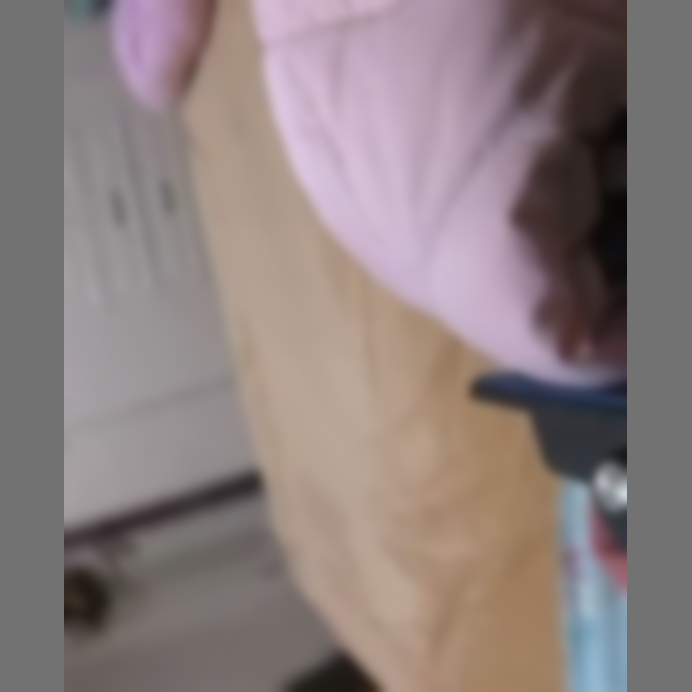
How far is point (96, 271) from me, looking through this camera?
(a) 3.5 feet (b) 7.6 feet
b
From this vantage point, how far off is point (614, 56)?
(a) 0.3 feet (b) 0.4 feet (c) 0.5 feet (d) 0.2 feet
a
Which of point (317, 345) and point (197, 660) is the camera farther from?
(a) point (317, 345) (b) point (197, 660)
b
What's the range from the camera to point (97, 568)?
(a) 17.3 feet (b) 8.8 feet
b
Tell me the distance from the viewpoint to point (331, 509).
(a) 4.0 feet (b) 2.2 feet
a
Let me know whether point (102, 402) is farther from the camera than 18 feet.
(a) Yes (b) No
b
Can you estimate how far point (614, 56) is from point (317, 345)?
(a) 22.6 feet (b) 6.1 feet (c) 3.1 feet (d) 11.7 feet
c
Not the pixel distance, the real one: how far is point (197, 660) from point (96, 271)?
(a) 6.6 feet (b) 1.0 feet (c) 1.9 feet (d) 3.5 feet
a
